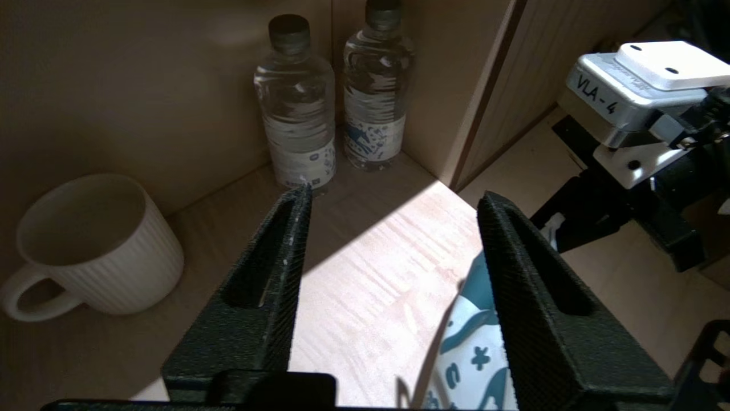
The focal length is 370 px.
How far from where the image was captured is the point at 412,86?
400 mm

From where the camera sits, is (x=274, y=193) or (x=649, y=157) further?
(x=274, y=193)

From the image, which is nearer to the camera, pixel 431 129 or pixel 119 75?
pixel 119 75

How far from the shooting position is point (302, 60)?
1.010 feet

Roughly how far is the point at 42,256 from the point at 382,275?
0.280 meters

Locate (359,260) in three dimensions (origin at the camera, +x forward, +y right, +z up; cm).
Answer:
(38.1, -0.6, -5.0)

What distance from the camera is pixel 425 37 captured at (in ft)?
1.165

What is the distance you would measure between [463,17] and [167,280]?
1.137 feet

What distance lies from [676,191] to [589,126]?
0.272 feet

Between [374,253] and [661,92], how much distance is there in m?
0.277

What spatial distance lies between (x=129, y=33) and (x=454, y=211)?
0.340m

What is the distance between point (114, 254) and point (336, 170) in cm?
24.6

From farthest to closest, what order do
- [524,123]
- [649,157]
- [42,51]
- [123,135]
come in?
[524,123] → [123,135] → [42,51] → [649,157]

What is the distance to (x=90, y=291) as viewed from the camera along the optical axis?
28.5 cm

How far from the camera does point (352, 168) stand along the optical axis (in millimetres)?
453

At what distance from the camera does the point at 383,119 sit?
382 mm

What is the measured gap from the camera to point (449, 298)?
365 millimetres

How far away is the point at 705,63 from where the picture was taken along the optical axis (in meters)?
0.160

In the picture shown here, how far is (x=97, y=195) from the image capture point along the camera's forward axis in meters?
0.315

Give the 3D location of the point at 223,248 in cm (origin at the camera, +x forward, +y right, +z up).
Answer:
(37.8, -14.5, -3.9)

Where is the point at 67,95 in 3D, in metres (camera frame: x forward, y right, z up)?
(0.265, -0.214, 0.083)

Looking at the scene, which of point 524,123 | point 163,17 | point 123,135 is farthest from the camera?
point 524,123

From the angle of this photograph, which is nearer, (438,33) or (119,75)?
(119,75)
